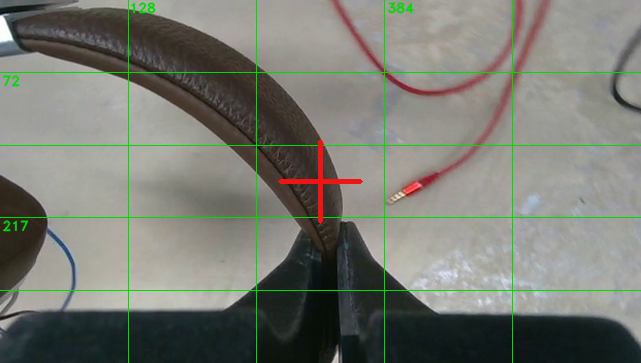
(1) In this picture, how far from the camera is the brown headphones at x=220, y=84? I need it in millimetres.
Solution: Approx. 105 mm
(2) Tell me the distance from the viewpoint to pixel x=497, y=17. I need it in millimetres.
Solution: Approx. 273 mm
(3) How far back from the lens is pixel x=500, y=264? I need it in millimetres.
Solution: Approx. 291 mm
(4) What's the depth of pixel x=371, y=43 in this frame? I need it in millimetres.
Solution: Approx. 284 mm
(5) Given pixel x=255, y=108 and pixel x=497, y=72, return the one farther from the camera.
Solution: Pixel x=497, y=72
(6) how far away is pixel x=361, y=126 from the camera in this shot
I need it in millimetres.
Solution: Approx. 291 mm
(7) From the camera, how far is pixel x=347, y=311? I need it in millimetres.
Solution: Approx. 78 mm
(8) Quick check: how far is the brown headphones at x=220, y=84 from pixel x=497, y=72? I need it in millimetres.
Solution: Approx. 223 mm
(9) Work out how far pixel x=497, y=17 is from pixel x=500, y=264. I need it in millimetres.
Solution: Approx. 157 mm
